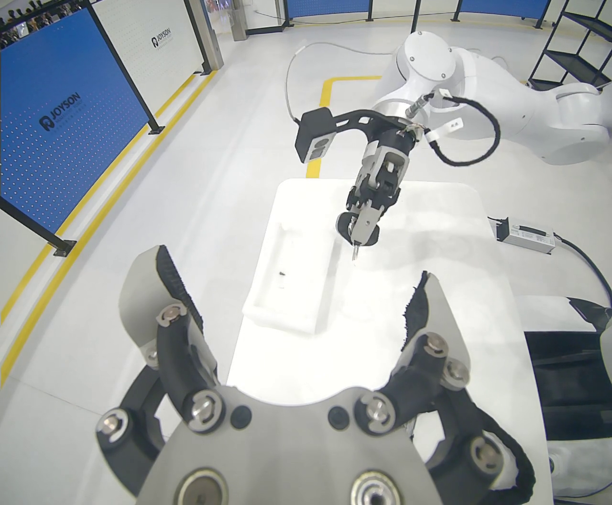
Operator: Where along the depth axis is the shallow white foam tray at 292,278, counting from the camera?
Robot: 55 cm
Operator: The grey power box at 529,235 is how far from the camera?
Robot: 117 cm
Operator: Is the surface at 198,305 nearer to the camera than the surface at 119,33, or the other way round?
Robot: the surface at 198,305
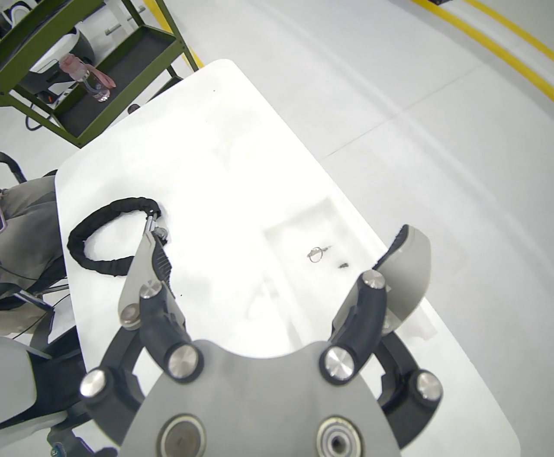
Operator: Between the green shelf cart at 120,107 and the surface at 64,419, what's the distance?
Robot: 113 cm
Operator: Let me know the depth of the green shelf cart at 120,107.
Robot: 82 cm
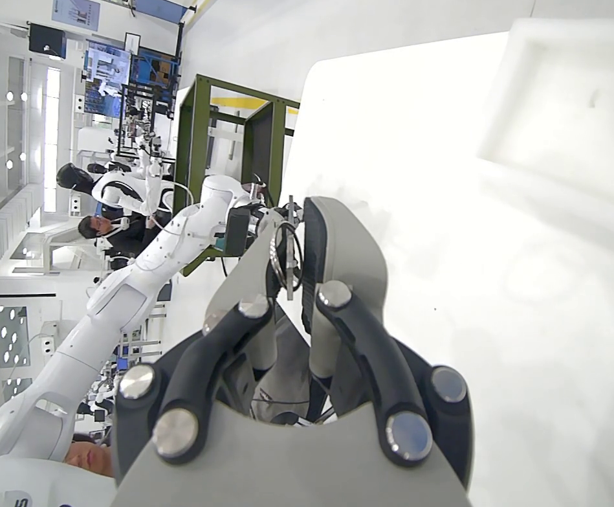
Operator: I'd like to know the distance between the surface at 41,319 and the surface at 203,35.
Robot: 543 cm
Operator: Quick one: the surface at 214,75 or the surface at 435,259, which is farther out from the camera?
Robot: the surface at 214,75
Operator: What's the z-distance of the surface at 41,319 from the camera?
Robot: 518 cm
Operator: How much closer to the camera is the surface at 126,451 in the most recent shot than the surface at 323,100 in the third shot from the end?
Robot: 224 cm
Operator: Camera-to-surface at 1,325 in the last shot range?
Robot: 488 cm
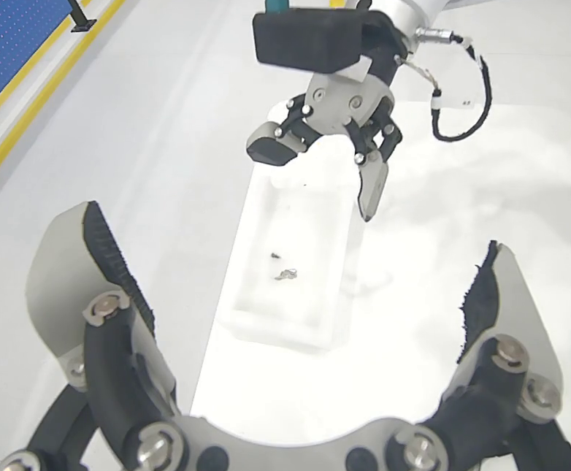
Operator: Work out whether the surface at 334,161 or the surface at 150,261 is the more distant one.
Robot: the surface at 150,261
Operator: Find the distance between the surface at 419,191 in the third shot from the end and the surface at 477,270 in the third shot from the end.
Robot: 42 cm
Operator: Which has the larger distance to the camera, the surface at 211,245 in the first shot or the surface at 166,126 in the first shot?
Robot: the surface at 166,126 in the first shot
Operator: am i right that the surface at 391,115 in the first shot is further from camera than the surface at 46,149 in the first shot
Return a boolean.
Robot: false
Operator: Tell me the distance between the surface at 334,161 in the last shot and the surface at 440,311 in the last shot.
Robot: 32 cm
